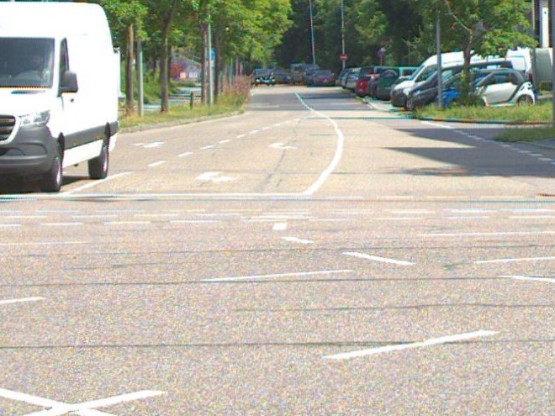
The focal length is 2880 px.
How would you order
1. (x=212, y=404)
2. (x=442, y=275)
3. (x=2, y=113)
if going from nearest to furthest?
(x=212, y=404) < (x=442, y=275) < (x=2, y=113)

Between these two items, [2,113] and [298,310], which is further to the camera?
[2,113]

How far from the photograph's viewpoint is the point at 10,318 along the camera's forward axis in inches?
661

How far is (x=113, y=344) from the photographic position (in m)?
15.2

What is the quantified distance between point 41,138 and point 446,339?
76.0ft

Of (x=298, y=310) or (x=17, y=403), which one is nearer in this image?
(x=17, y=403)

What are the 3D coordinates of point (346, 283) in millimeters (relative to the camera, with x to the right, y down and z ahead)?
(449, 488, 18831)

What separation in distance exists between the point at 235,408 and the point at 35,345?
2.86 m

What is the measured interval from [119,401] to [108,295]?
5.12 metres

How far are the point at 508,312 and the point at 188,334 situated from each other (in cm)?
225

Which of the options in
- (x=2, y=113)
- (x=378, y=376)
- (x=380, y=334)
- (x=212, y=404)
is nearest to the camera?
(x=212, y=404)

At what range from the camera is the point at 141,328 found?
52.9ft

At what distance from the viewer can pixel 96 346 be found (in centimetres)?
1538

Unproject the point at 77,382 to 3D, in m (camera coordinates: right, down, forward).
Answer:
(-0.94, 0.81, 13.57)

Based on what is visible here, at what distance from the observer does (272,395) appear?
13.2 m

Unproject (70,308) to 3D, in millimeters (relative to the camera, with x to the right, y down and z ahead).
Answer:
(-1238, 599, 17280)

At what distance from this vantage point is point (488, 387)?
1347 centimetres

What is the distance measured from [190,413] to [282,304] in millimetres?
4994

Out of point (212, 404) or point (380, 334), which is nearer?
point (212, 404)

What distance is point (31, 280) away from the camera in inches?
753

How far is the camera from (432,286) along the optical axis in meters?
18.4

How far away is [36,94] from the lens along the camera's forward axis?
3846cm

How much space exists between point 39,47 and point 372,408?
28.3 metres
